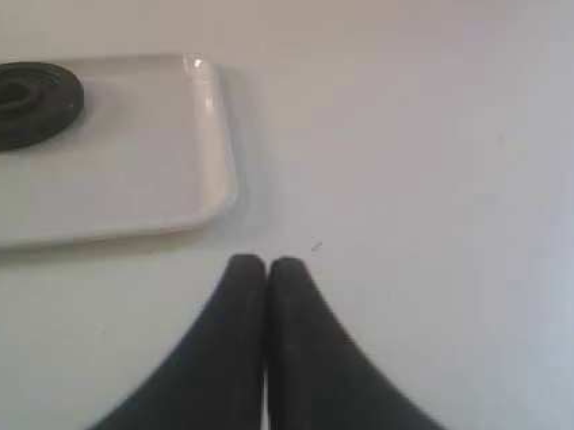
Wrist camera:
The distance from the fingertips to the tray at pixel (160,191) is 0.28 meters.
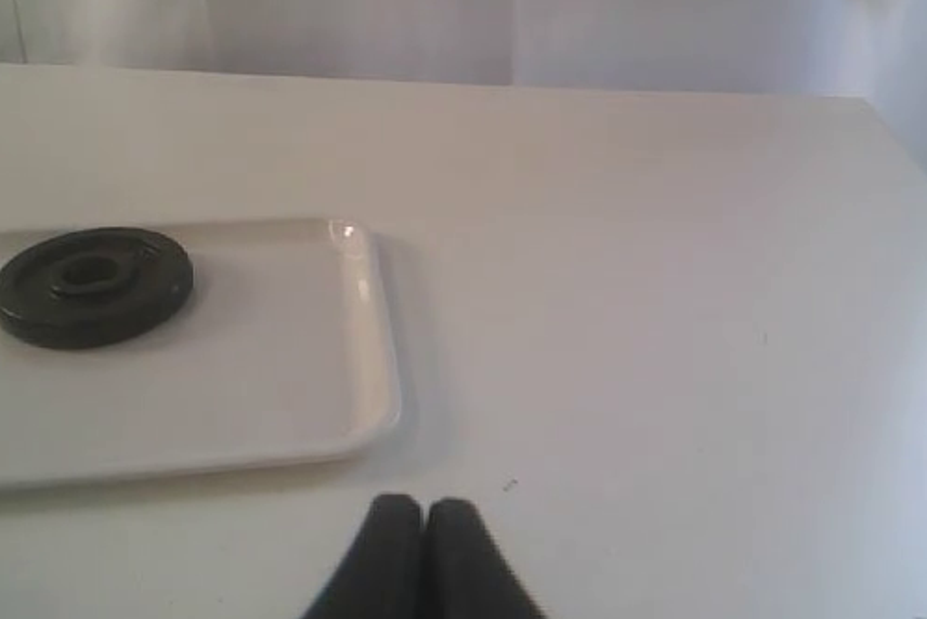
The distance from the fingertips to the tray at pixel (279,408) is 0.28 meters.
